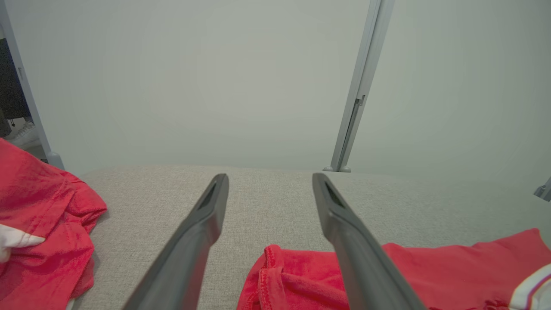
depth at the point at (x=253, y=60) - 60.8 cm
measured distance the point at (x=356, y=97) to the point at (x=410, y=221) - 48.1 cm
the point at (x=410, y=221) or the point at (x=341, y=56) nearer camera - the point at (x=410, y=221)
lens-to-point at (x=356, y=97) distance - 68.7 cm
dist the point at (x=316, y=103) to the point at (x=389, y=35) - 28.5 cm
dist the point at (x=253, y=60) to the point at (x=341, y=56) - 26.2 cm
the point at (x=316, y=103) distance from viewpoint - 67.8 cm
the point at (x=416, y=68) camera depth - 65.6 cm
